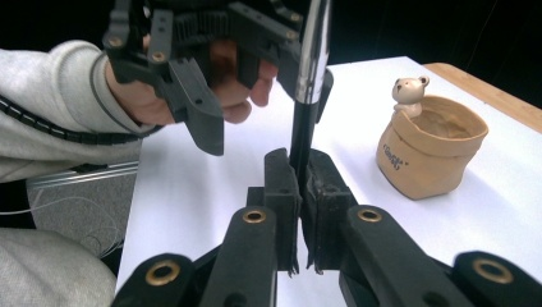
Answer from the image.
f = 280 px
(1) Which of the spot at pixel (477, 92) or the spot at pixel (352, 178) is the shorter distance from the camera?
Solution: spot at pixel (352, 178)
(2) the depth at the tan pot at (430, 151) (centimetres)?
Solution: 23.5
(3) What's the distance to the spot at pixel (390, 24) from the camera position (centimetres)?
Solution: 115.1
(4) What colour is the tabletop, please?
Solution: White
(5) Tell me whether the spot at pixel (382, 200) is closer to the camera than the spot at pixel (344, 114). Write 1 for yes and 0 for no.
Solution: 1
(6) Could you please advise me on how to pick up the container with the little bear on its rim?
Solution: Grip it gently by the sides of its body, keeping clear of the little bear figure.
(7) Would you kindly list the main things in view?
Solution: Two black grippers, a pen-like rod, a pot with a bear figure, a table, and a person's hand and arm
